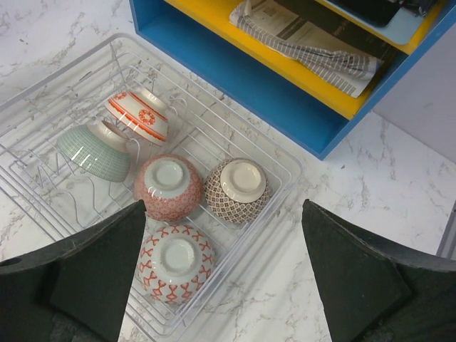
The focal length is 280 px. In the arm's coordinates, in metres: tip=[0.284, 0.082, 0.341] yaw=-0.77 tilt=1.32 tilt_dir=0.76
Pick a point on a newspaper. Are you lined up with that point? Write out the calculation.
Newspaper: pixel (306, 50)
Going straight down, the gripper lands at: (201, 269)
Error right in the picture ~ 0.150 m
Error up in the picture ~ 0.314 m
Picture right, in the arm's axes = (cos(yaw), sin(yaw)) = (cos(-0.77), sin(-0.77)) = (0.718, -0.696)
Picture up, in the arm's axes = (-sin(yaw), cos(yaw)) = (0.696, 0.718)
Move = error right * picture right + error up * picture up = 0.150 * (0.718, -0.696) + 0.314 * (0.696, 0.718) = (0.326, 0.121) m
Goal = tip + move = (0.284, 0.082) + (0.326, 0.121) = (0.610, 0.203) m
Length of the move = sqrt(0.326**2 + 0.121**2) = 0.348 m
Lined up (within 0.02 m)? 0.348 >= 0.02, so no
